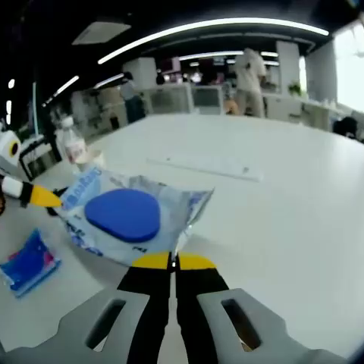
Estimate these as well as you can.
viewer distance to the point at <67, 114> = 3853 mm
camera depth of the point at <154, 120> = 883 mm
the point at <260, 236> range from camera = 197 mm
